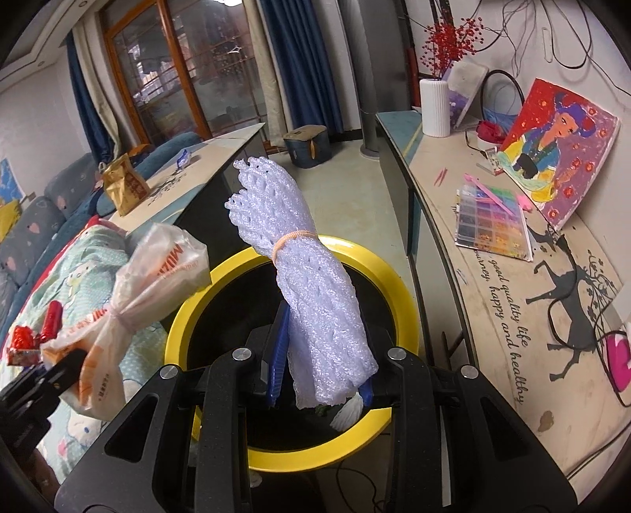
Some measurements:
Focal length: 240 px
**Tell me the distance from the camera to point (483, 253). I need it in metres.**
0.32 m

**If you measured from the camera, would point (218, 102) or point (404, 326) be closer?**
Point (404, 326)

**Tell me the distance from the viewpoint to point (271, 162). I need it in metres.**
0.14 m

